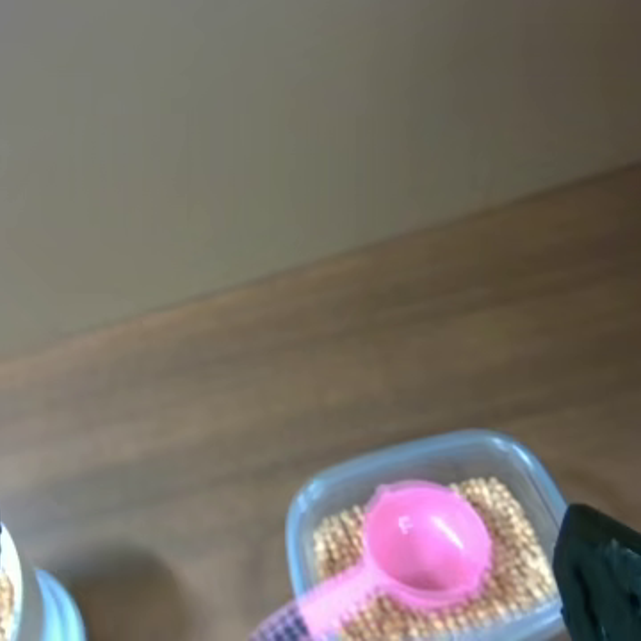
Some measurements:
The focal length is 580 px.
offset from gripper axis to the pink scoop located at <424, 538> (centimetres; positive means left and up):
(-8.9, -20.2)
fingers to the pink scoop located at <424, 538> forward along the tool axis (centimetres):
19.8
